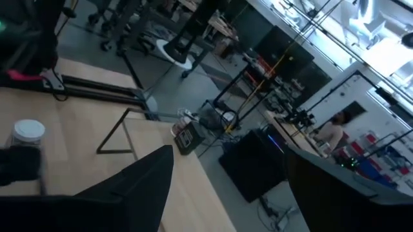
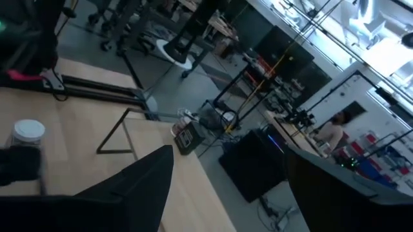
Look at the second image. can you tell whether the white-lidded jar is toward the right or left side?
Left

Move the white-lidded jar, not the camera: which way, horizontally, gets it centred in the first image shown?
Right

